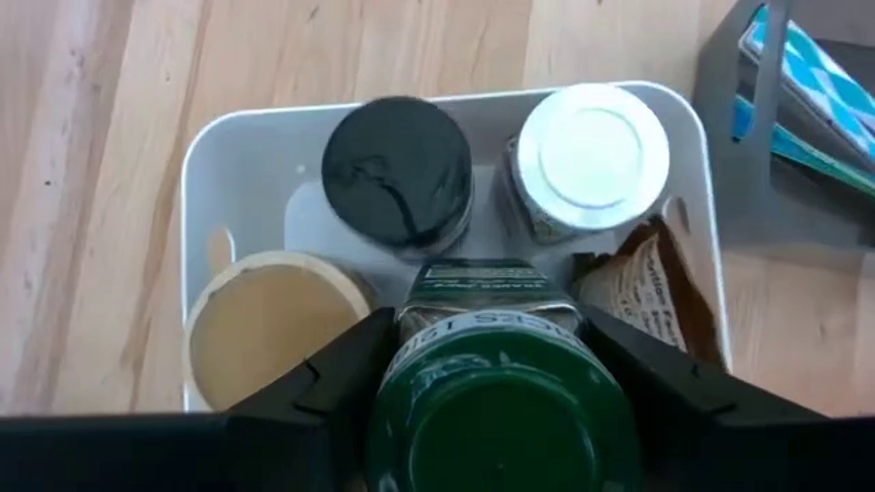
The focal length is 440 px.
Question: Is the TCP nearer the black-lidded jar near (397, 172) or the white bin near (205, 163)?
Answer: the black-lidded jar

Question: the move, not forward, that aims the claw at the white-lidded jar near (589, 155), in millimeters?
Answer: right 33 millimetres; up 36 millimetres

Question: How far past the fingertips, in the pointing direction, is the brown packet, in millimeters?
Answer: roughly 28 millimetres

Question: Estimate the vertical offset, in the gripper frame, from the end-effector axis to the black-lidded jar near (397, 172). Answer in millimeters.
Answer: up 32 millimetres

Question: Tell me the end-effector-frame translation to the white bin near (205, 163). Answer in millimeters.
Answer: left 101 millimetres; up 27 millimetres; forward 76 millimetres

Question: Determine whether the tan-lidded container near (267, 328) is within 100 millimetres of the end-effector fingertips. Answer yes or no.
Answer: yes

